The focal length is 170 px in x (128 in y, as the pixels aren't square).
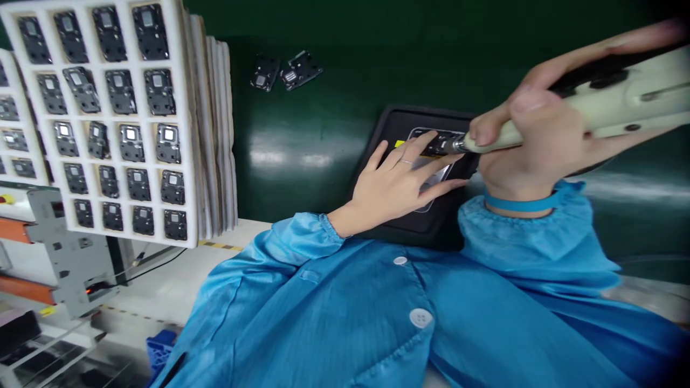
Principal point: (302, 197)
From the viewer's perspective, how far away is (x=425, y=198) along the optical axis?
238 mm

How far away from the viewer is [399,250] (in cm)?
29.6

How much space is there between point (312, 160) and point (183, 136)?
193mm

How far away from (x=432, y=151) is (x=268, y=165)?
0.26 meters

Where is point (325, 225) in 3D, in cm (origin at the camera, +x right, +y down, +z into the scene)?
(3.5, 5.8, 26.9)

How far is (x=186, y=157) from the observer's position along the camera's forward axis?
24.3 centimetres

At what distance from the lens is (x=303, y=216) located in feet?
0.96

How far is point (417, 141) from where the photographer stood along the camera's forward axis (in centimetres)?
22.9

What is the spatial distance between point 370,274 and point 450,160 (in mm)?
239

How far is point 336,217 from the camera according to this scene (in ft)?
0.87

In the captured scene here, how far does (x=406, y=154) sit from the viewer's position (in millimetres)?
233

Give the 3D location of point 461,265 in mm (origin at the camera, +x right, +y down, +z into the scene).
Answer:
(208, 119, 227)

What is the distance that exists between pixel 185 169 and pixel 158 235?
0.16 meters

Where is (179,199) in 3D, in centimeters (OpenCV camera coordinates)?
(-19.1, 0.6, 26.9)

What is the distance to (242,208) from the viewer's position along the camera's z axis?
1.190 feet

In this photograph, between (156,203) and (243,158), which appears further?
(243,158)

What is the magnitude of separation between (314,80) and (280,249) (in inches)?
14.36

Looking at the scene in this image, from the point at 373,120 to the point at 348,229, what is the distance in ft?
0.74

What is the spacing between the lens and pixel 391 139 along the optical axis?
10.40 inches

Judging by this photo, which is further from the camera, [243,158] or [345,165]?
[243,158]

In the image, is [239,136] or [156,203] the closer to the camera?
[156,203]
